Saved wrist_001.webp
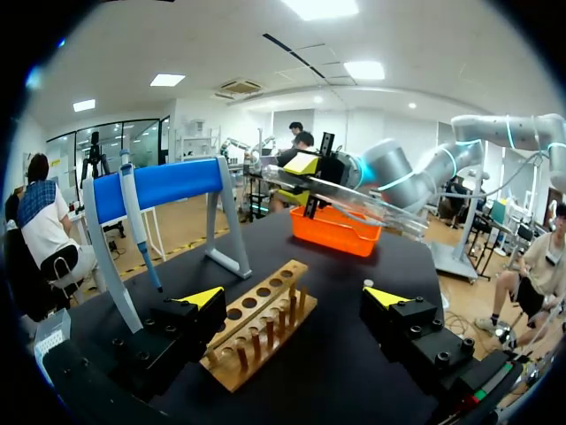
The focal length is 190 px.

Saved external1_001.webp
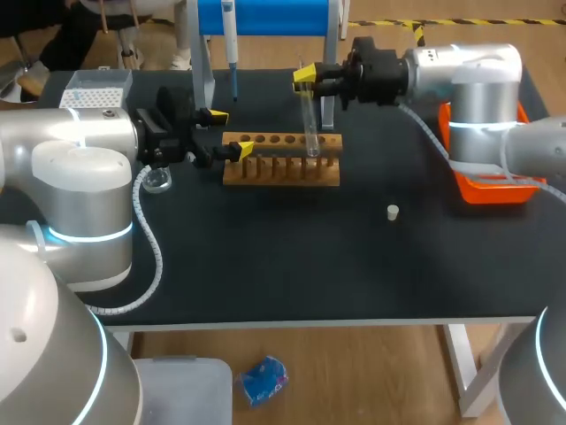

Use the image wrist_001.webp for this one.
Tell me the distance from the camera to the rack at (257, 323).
About 0.29 m from the camera.
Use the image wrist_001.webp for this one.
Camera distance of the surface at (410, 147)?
Approximately 3.94 m.
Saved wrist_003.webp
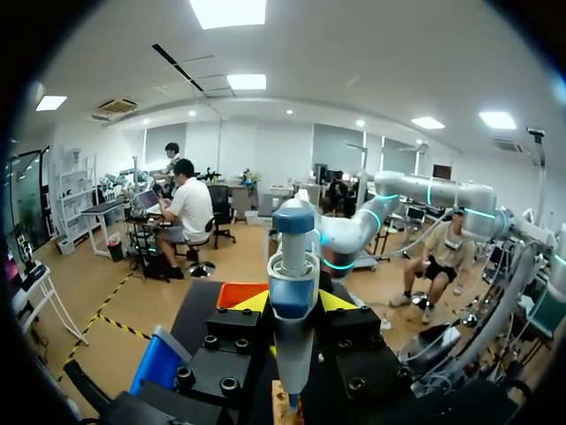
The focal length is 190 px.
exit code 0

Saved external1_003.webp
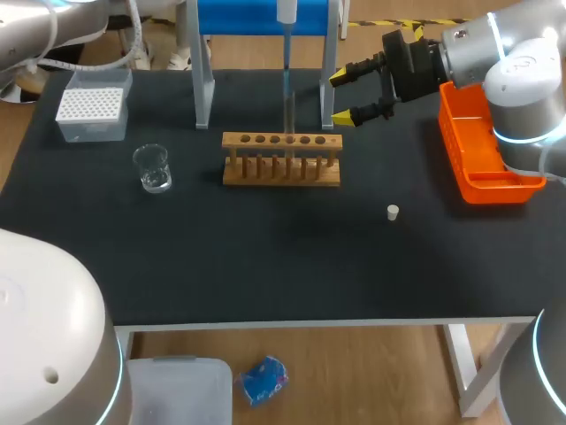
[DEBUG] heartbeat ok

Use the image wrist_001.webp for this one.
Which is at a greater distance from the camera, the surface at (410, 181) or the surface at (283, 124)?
Probably the surface at (283, 124).
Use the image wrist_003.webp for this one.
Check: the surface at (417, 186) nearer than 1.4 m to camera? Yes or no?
yes
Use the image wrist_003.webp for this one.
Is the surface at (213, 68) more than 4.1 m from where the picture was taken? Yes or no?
no
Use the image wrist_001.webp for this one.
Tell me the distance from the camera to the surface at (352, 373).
Its depth is about 0.20 m.
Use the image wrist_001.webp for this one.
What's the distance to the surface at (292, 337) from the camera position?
Somewhere near 0.28 m.
